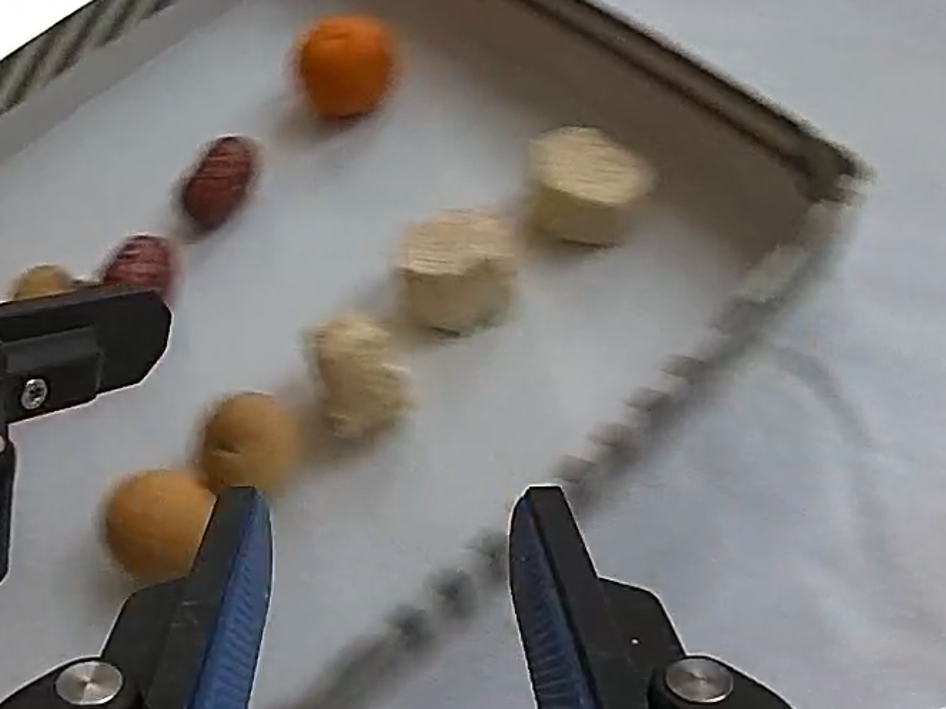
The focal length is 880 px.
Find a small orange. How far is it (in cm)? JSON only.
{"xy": [348, 54], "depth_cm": 25.2}
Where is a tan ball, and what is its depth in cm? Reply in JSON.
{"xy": [253, 441], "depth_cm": 18.8}
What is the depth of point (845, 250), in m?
0.21
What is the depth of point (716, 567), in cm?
17.5
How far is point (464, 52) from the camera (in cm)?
27.4
